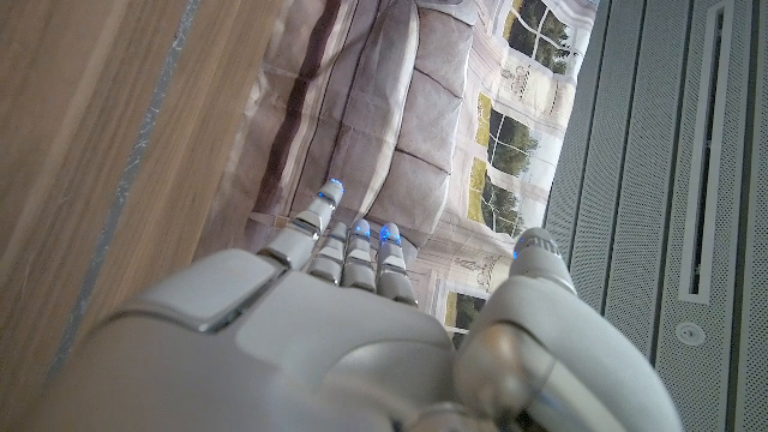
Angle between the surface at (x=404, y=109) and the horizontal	78 deg
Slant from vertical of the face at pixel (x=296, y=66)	11 deg
